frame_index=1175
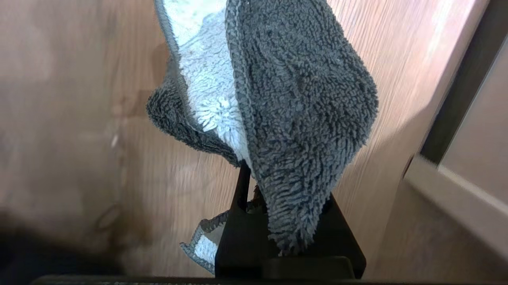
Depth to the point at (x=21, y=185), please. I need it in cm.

about 40.8 cm

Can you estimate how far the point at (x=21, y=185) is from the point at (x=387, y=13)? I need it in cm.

about 65.3 cm

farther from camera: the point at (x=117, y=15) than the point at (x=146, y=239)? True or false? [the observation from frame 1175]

false

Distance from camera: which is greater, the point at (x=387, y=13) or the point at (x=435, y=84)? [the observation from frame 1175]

the point at (x=435, y=84)

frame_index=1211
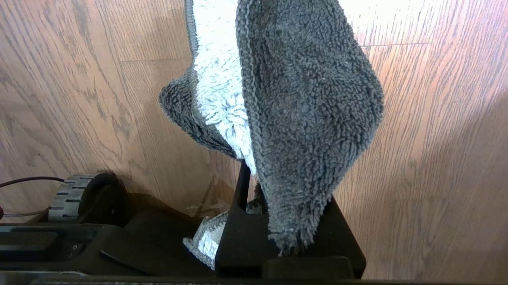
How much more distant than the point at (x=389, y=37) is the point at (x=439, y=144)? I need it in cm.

about 9.2 cm

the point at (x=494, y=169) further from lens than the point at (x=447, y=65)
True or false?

true

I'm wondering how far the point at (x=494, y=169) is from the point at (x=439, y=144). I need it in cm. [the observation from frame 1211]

about 16.1 cm

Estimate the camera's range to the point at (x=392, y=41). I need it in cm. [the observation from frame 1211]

about 40.2 cm

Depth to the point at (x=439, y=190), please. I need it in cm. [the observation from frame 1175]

about 50.0 cm

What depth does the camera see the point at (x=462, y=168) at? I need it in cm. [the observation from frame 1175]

about 46.1 cm

